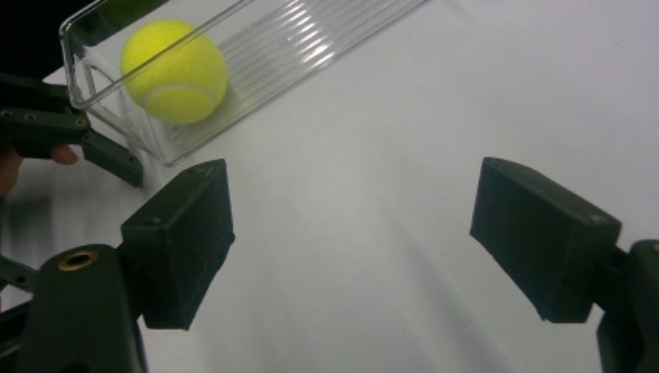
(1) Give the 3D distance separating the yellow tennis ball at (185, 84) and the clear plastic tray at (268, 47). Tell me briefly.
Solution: About 8.8cm apart.
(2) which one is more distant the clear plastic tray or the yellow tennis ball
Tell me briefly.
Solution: the clear plastic tray
